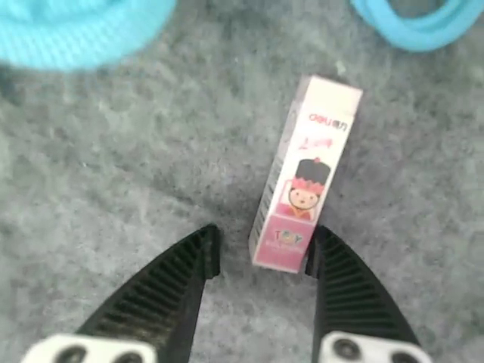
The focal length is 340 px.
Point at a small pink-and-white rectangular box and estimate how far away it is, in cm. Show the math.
Location: (325, 103)
Edge pixels: (271, 268), (332, 81)
Size in the image = sqrt((332 - 271)**2 + (268 - 81)**2) = 197 px
Actual size ~ 5.9 cm
Distance = focal length * actual size / size in the image = 340 * 5.9 / 197 = 10.2 cm
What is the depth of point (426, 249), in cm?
12.6
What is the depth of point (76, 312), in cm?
12.3
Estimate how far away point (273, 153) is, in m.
0.114
